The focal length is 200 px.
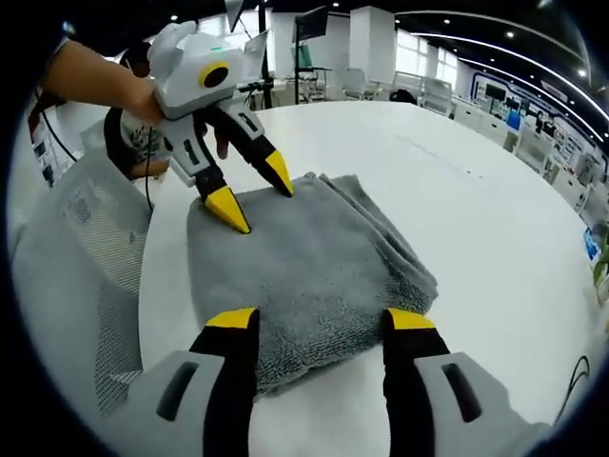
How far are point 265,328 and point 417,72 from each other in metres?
6.263

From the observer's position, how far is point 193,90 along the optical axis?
0.117 m

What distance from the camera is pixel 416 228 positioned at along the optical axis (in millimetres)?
226

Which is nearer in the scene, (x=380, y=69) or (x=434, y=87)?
(x=434, y=87)

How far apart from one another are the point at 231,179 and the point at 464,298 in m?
0.371

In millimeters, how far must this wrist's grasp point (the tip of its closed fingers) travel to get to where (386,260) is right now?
55

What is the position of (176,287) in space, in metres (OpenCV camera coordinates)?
(-0.145, 0.067, 0.171)

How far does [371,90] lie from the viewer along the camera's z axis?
2.911 metres

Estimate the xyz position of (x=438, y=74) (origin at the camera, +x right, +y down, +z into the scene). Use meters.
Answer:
(3.601, -4.311, 3.750)

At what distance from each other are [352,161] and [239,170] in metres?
0.206

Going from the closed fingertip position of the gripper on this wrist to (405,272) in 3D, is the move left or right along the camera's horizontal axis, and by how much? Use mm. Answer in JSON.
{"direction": "right", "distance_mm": 55}

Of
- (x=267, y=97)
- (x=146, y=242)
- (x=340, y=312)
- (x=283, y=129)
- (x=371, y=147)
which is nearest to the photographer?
(x=340, y=312)

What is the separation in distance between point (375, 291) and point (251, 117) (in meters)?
0.204

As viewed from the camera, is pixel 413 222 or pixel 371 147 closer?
pixel 413 222

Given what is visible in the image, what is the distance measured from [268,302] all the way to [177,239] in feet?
0.579

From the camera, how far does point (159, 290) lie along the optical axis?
0.165m

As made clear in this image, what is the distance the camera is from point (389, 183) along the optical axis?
0.299 metres

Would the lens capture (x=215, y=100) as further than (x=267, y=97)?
No

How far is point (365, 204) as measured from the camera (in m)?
0.205

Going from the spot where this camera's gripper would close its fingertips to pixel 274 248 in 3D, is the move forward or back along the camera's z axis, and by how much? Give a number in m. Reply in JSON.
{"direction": "forward", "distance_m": 0.035}

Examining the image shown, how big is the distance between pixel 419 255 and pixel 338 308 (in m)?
0.127

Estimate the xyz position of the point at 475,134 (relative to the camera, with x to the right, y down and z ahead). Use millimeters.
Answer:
(738, -408, 628)

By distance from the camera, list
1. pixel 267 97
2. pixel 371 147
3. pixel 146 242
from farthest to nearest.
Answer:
pixel 267 97 → pixel 371 147 → pixel 146 242

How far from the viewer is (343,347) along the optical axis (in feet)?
0.339

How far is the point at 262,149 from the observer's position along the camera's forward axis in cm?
19.4

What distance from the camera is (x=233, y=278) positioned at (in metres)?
0.142

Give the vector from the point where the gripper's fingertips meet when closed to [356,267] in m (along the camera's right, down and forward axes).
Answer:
(0.020, -0.024, 0.017)
